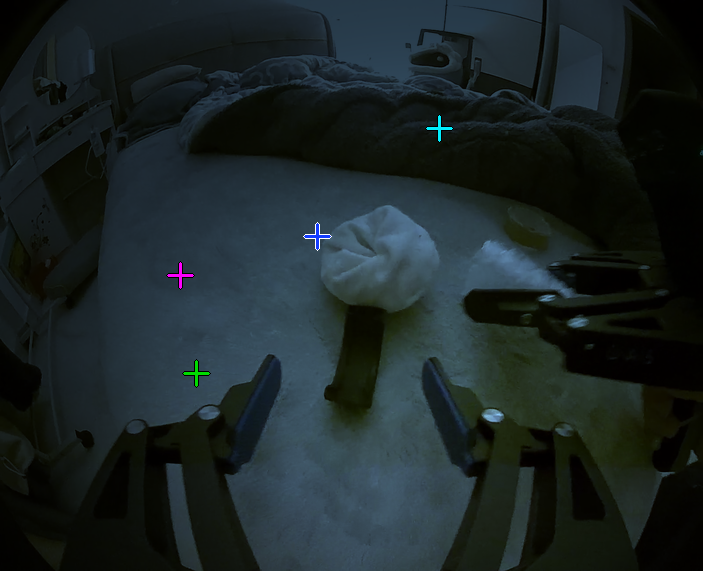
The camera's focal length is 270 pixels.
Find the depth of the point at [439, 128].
25.1 cm.
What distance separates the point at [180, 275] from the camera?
17.9 cm.
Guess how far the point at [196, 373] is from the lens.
12.8 cm.
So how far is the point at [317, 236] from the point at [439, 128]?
19.5 cm.
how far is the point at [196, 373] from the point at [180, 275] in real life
8.9 cm.
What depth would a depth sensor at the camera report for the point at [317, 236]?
20.3 cm.
